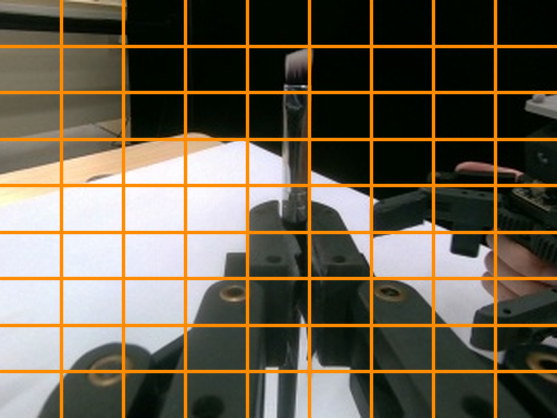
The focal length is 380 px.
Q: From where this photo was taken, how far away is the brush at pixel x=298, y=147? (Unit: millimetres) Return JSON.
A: {"result_mm": 92}
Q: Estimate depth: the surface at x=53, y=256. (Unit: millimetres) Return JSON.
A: {"result_mm": 308}
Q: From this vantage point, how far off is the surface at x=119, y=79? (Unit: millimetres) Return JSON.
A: {"result_mm": 1656}
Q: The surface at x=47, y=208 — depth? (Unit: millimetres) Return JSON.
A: {"result_mm": 364}
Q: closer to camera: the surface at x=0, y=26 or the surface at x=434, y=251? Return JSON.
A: {"result": "surface at x=434, y=251"}
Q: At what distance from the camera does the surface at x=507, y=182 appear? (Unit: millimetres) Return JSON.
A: {"result_mm": 249}
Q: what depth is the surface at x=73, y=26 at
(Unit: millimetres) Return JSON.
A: {"result_mm": 1007}
